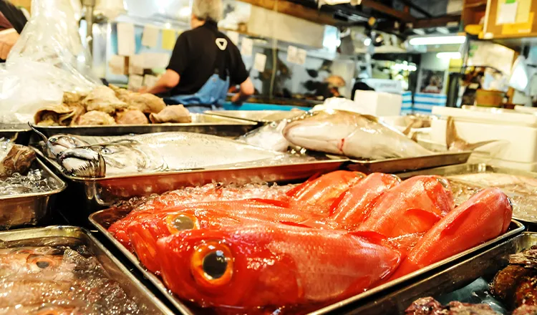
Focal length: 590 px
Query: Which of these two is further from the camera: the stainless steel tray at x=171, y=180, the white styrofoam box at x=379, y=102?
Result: The white styrofoam box
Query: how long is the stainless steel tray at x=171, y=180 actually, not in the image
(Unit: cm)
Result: 66 centimeters
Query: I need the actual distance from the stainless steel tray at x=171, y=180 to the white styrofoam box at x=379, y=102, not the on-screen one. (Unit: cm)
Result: 183 centimeters
